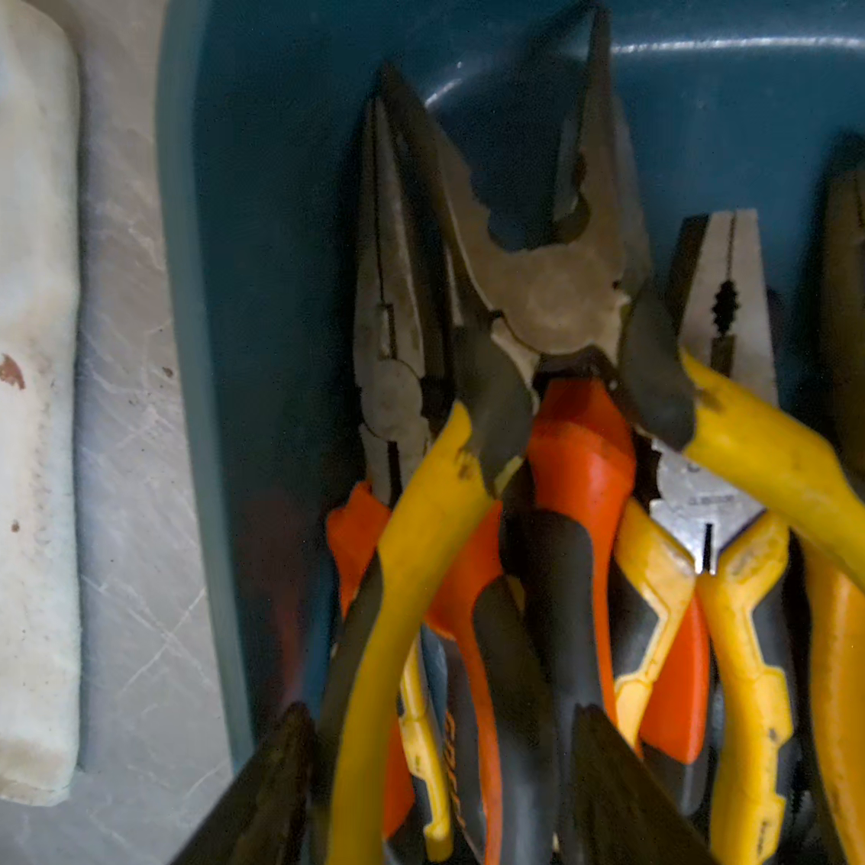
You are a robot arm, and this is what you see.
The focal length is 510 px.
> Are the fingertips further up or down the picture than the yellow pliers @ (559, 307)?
Down.
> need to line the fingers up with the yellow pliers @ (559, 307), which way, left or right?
Right!
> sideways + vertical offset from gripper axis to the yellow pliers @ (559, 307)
Right: 21 mm, up: 68 mm.
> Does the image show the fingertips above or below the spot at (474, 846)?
Above.
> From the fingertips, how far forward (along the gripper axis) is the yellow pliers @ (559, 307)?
Approx. 25 mm.
